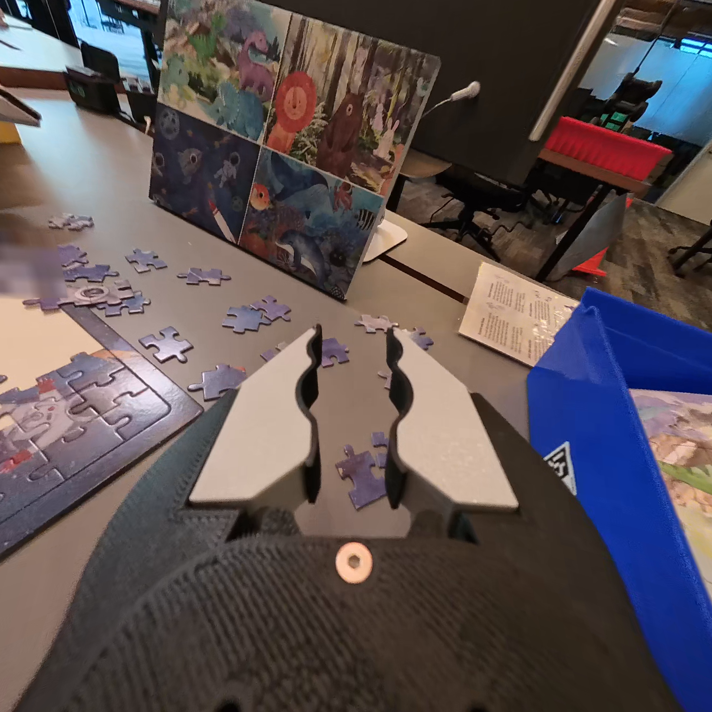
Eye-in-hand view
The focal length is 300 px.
Operator: Work out how far pixel (489, 377) is from the camera's viewpoint.
(1) 0.18 metres (2) 0.10 metres (3) 0.52 metres (4) 0.30 metres
Robot: 4
Operator: Distance from camera: which is greater, pixel (107, 251) or pixel (373, 496)?
(1) pixel (107, 251) (2) pixel (373, 496)
Robot: 1
Operator: please estimate depth for pixel (576, 206)
(1) 5.26 metres (2) 3.45 metres
Robot: 2
Operator: Which object lies further away from the lens, pixel (148, 480) or pixel (324, 441)?
(1) pixel (148, 480) (2) pixel (324, 441)
Robot: 2
Operator: How distant is pixel (373, 496) from pixel (107, 251)?
(1) 0.08 metres (2) 0.21 metres (3) 0.35 metres (4) 0.13 metres
Robot: 3
Operator: camera to pixel (538, 151) distance pls
(1) 0.66 metres (2) 0.42 metres (3) 0.27 metres
Robot: 3
Operator: Length of the straight line joining pixel (148, 480) and pixel (489, 377)?
(1) 0.11 metres (2) 0.18 metres (3) 0.48 metres (4) 0.30 metres
Robot: 4
